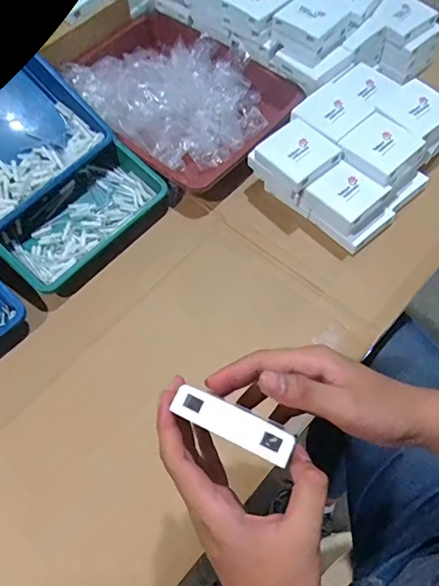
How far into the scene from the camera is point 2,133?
65.4 cm

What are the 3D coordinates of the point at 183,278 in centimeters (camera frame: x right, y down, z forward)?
(-5.0, -2.0, 63.0)

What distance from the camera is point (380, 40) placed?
0.749m

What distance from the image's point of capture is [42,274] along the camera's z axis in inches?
24.07

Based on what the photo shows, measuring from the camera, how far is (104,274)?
0.625 meters

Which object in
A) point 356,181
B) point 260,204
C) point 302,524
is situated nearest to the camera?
point 302,524

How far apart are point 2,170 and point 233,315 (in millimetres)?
377

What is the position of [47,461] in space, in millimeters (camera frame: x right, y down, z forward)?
(-210, 205, 552)

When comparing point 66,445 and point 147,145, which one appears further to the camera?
point 147,145

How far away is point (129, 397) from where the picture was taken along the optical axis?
598 mm

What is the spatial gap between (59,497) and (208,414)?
33.9 centimetres

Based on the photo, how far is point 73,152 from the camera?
667 millimetres

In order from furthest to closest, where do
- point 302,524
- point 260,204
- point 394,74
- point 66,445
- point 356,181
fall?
point 394,74 → point 260,204 → point 356,181 → point 66,445 → point 302,524

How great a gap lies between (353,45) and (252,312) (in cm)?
44.3

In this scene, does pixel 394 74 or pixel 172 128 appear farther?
pixel 394 74

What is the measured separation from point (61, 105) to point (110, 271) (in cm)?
26.5

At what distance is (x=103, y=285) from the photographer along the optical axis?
62.4 centimetres

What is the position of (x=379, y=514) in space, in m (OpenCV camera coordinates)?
(0.179, 0.248, 0.509)

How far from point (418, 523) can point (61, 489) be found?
0.397 meters

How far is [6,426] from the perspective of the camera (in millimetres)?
560

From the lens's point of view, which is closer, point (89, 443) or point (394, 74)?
point (89, 443)

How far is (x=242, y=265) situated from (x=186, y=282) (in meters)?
0.082

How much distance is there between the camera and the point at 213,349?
0.614 metres
